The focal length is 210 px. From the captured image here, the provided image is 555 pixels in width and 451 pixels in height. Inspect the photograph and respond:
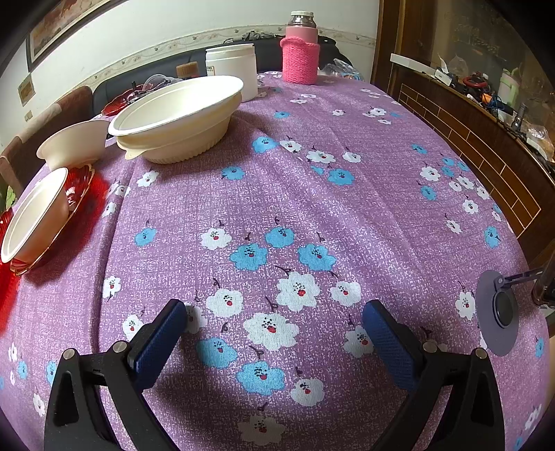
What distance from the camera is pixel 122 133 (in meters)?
0.134

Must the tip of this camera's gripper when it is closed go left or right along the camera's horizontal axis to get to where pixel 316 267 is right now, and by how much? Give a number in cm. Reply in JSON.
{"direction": "right", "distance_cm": 2.5}

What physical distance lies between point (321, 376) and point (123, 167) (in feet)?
0.917

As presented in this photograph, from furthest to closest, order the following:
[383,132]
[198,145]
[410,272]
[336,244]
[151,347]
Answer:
[383,132], [198,145], [336,244], [410,272], [151,347]

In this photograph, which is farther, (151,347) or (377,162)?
(377,162)

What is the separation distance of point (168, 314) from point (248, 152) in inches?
6.41

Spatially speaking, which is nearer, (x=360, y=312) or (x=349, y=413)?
(x=349, y=413)

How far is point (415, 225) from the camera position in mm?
149

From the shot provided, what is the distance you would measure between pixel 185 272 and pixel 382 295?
0.398 feet

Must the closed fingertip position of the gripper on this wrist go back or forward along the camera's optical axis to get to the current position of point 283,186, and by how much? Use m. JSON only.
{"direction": "forward", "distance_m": 0.036}

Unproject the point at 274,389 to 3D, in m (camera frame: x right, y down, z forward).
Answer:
(0.000, 0.076, 0.088)

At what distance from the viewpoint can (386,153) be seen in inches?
8.13

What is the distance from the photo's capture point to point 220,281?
0.125m

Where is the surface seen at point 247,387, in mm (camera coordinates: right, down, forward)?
(-13, 75, 89)

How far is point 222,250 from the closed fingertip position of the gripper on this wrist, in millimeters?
46

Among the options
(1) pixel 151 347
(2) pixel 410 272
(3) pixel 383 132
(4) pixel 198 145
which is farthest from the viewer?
(3) pixel 383 132

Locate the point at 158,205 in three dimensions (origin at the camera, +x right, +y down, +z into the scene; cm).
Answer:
(-10.1, -3.0, 16.5)

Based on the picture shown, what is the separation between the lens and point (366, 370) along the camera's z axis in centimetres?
9.1

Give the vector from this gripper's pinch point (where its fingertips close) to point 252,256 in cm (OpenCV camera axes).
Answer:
(-1.5, -2.5, 0.5)

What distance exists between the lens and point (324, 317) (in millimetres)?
111

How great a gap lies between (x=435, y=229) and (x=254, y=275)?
15.7 cm

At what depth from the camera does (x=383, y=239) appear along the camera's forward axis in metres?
0.113

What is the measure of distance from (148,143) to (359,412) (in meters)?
0.238

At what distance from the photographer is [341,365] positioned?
9.4cm

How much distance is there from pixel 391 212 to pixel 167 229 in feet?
0.591

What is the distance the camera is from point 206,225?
0.149m

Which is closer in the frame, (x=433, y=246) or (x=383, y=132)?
(x=433, y=246)
